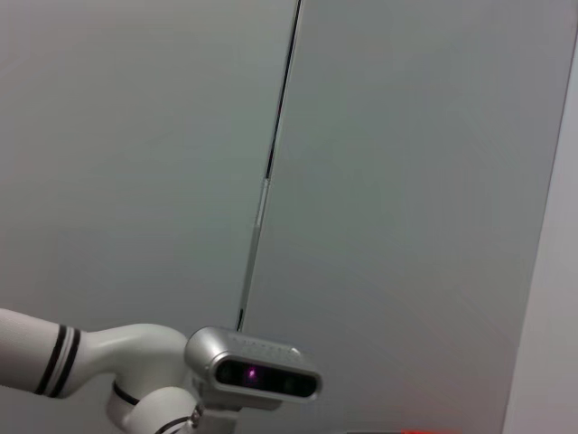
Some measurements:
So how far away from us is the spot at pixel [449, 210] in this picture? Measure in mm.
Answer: 688
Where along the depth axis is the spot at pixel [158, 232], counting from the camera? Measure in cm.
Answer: 61.2
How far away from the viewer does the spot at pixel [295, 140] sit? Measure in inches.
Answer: 25.2
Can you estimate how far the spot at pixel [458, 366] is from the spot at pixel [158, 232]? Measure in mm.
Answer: 410
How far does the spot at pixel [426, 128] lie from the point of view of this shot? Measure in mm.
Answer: 674
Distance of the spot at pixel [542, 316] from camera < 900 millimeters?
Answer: yes
